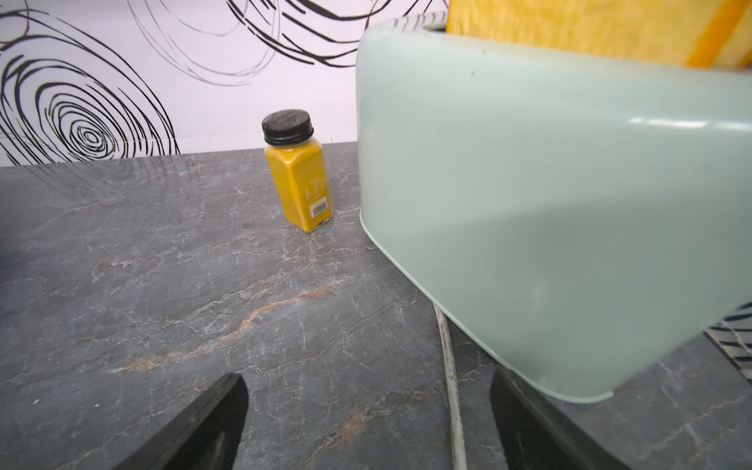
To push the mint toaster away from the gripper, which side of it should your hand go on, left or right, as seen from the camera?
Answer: left
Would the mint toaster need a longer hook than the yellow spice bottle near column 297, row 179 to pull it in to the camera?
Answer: no
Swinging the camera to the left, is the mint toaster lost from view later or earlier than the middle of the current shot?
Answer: earlier
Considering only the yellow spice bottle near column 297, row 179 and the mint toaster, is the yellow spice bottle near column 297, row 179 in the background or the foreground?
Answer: the background
